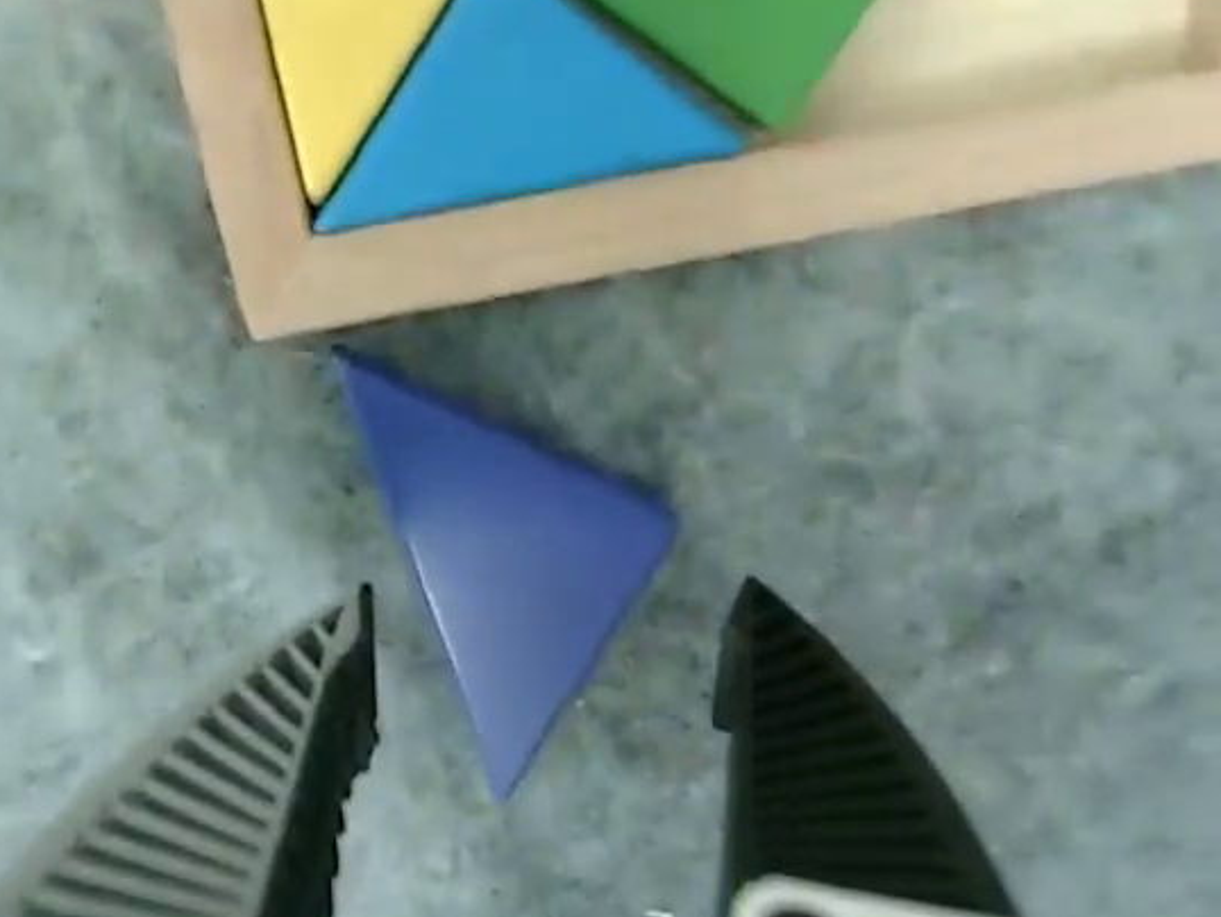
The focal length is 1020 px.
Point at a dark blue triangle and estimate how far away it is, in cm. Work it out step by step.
Location: (532, 548)
Opposite edges: (417, 578), (643, 494)
Span in pixels = sqrt((643 - 417)^2 + (578 - 494)^2) = 241 px
Real span: about 3.0 cm
Distance from the camera = focal length * real span / span in pixels = 1020 * 3.0 / 241 = 12.7 cm
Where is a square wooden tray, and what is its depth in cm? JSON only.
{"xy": [1022, 64], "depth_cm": 11.6}
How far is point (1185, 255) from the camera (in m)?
0.127
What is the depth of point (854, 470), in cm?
13.5
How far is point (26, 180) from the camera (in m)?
0.119
